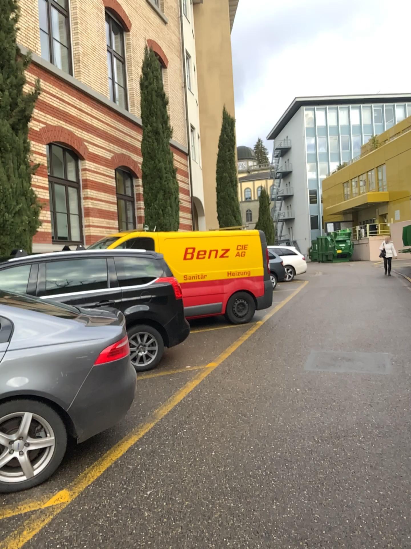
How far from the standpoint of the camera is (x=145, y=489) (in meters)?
2.95

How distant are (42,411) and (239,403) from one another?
1.86m

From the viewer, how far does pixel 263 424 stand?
3.85 meters

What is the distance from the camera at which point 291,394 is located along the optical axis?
4.42 meters

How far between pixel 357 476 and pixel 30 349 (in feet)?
7.70

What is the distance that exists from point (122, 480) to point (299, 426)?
59.8 inches

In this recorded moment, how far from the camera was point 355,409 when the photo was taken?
4.05 m

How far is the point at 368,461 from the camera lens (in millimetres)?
3221

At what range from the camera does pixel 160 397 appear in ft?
15.1

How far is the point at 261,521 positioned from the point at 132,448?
4.20ft

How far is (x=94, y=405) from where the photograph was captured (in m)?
3.37

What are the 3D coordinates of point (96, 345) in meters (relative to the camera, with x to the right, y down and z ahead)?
(-0.80, 0.57, 3.40)

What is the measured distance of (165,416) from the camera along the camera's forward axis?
4.12 m

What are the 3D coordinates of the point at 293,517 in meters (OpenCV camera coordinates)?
(0.50, 1.41, 2.60)

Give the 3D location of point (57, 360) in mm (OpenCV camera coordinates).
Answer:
(-1026, 641, 3205)

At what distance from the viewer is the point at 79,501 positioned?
2846 millimetres
